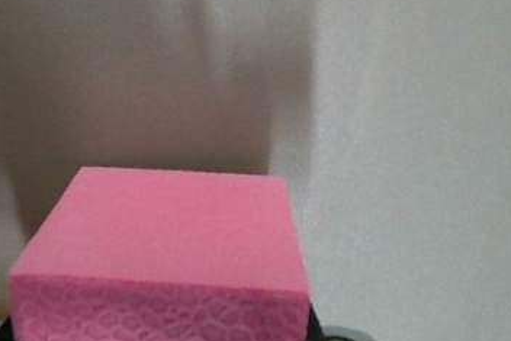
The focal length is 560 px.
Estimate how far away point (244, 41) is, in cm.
16.1
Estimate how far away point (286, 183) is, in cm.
17.6
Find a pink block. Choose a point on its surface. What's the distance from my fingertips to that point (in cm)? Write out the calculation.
Where the fingertips would meet: at (172, 313), depth ~ 16.4 cm
Pink block: at (160, 293), depth ~ 10.9 cm
Forward = object depth - fingertip depth = 10.9 - 16.4 = -5.5 cm
Right of the fingertips ~ 0.1 cm
Down from the fingertips ~ -2.5 cm
Straight-line distance = sqrt(forward**2 + right**2 + down**2) = sqrt((-5.5)**2 + 0.1**2 + (-2.5)**2) = 6.0 cm
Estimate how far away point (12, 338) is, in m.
0.120
